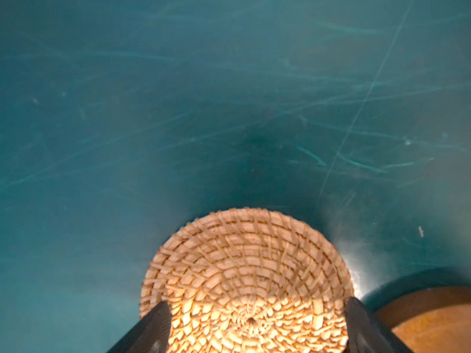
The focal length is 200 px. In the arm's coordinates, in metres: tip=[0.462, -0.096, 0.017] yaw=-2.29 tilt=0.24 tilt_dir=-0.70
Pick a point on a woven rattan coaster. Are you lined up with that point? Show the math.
Woven rattan coaster: at (252, 278)
Going straight down, the gripper lands at: (258, 295)
Error right in the image ≈ -0.003 m
Error up in the image ≈ 0.012 m
Image right, in the arm's axes = (cos(yaw), sin(yaw)) = (cos(-2.29), sin(-2.29)) = (-0.659, -0.752)
Image up, in the arm's axes = (-sin(yaw), cos(yaw)) = (0.752, -0.659)
Move = error right × image right + error up × image up = -0.003 × (-0.659, -0.752) + 0.012 × (0.752, -0.659) = (0.011, -0.006) m
Goal = tip + move = (0.462, -0.096) + (0.011, -0.006) = (0.473, -0.102) m
Length of the move = √(0.011² + (-0.006)²) = 0.013 m
Lined up (within 0.02 m)? 0.013 < 0.02, so yes
